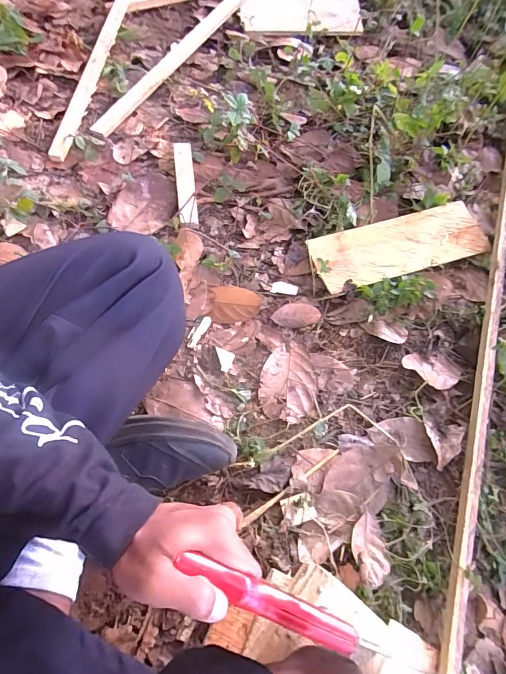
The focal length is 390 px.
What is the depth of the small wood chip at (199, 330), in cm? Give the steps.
Endpoints: (209, 316), (187, 347)
Real size ≈ 5.8 cm
Size in pixels = √((209 - 187)² + (347 - 316)²) = 38 px
Depth = focal length · real size / size in pixels = 390 · 5.8 / 38 = 59.5 cm
